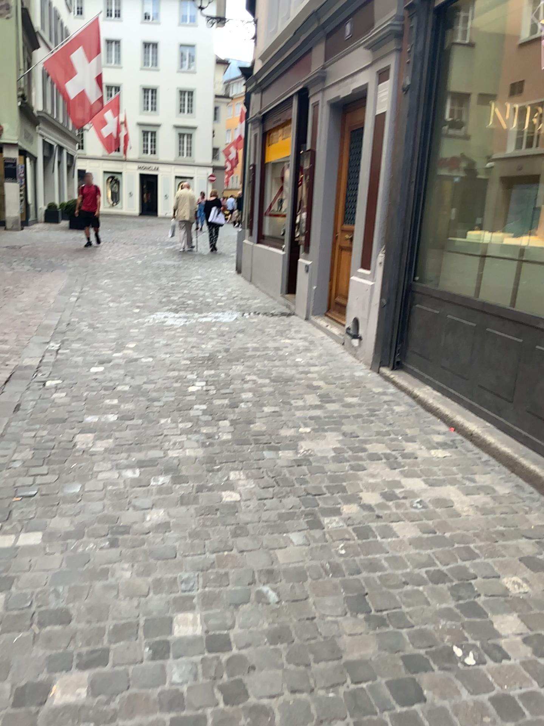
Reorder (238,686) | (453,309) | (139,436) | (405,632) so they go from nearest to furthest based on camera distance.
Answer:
(238,686) < (405,632) < (139,436) < (453,309)

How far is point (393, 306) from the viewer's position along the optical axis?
4.65m

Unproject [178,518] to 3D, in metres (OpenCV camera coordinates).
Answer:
(-0.40, 0.71, 2.61)

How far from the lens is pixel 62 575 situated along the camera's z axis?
2197 millimetres

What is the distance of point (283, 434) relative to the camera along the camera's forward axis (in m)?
3.64

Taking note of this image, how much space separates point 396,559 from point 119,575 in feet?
3.50

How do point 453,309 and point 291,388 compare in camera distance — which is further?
point 291,388

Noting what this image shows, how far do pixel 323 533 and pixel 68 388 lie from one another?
247cm

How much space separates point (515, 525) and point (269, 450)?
4.38 feet

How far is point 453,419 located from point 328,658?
2.24 m

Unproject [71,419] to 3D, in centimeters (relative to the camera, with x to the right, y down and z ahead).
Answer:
(-126, 41, 380)

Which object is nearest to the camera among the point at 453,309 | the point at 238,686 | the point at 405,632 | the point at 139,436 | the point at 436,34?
the point at 238,686

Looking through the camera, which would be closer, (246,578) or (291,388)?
(246,578)

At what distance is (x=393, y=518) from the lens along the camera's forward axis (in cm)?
268

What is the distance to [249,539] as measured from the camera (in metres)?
2.47

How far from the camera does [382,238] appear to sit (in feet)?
15.2

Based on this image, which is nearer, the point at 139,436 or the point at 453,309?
the point at 139,436

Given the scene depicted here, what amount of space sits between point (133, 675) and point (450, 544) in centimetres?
137

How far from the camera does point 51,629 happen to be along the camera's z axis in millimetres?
1938

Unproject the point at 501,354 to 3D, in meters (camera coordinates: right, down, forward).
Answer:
(1.32, 0.00, 3.46)

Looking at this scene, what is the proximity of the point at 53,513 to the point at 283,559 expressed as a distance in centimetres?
104

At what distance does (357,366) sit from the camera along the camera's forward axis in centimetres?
498

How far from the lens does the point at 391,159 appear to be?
4.48m
